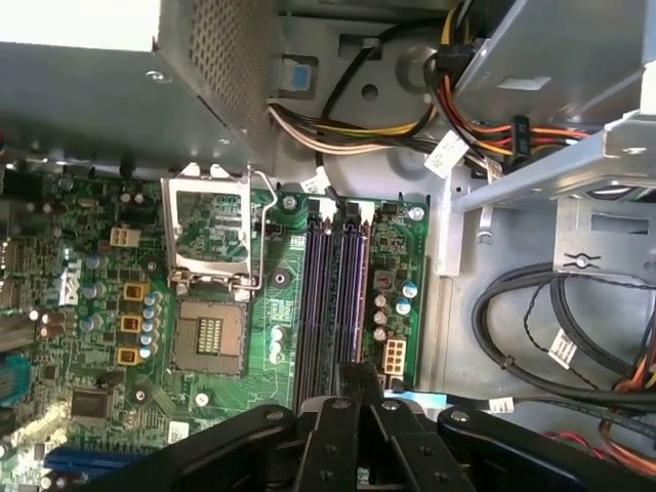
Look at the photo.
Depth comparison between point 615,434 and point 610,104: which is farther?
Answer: Farther: point 615,434
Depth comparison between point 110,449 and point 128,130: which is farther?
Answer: Farther: point 110,449
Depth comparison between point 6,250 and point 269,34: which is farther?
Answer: Farther: point 6,250
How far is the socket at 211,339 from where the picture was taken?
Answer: Maybe 23.2 cm.
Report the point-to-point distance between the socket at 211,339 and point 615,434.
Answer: That's roughly 23.5 cm.
